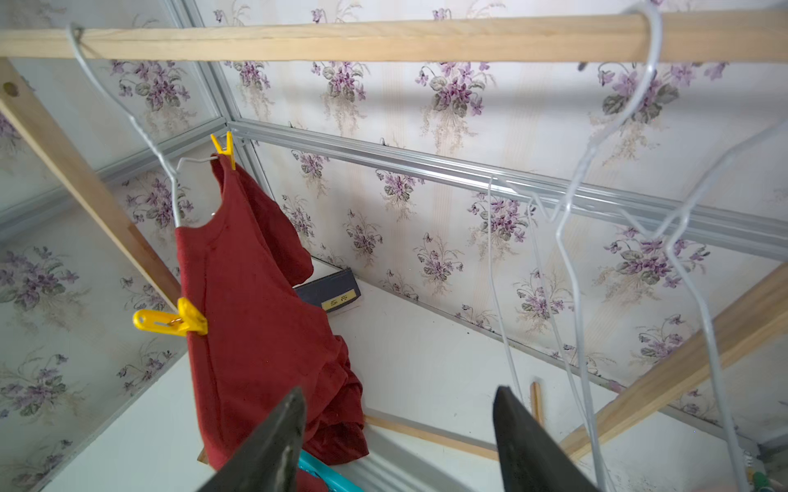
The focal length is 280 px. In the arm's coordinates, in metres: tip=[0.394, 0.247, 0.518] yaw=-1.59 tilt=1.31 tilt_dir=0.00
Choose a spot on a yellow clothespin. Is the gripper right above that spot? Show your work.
Yellow clothespin: at (157, 322)
Where the gripper would land: below the picture
Gap right in the picture ~ -0.167 m
Gap up in the picture ~ 0.068 m
Picture right, in the arm's axes = (cos(yaw), sin(yaw)) = (cos(-1.59), sin(-1.59)) = (-0.019, -1.000)
Picture up, in the arm's axes = (-sin(yaw), cos(yaw)) = (1.000, -0.019)
Move = gap right * picture right + gap up * picture up = -0.167 * (-0.019, -1.000) + 0.068 * (1.000, -0.019) = (0.071, 0.166) m
Target = tip + move = (0.394, 0.247) + (0.071, 0.166) = (0.465, 0.413) m
Length of the move = sqrt(0.071**2 + 0.166**2) = 0.181 m
Lined up (within 0.02 m)? 0.181 >= 0.02, so no
